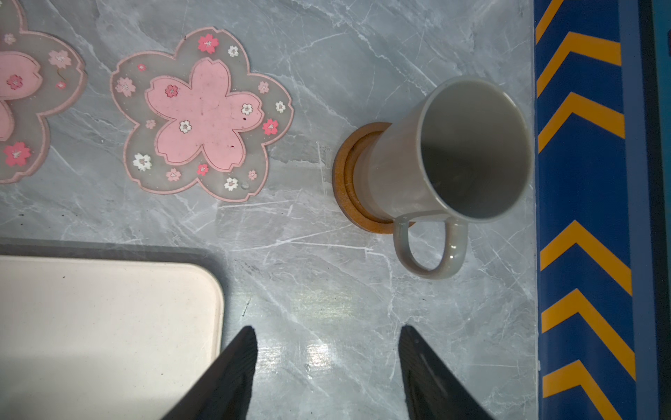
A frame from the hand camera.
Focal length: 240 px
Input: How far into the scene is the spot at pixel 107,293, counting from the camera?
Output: Approx. 19.3 cm
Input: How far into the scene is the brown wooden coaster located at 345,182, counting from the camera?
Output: Approx. 23.5 cm
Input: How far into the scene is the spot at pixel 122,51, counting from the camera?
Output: Approx. 20.8 cm
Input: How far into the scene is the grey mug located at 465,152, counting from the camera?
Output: Approx. 18.8 cm
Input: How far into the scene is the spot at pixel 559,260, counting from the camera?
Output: Approx. 32.6 cm
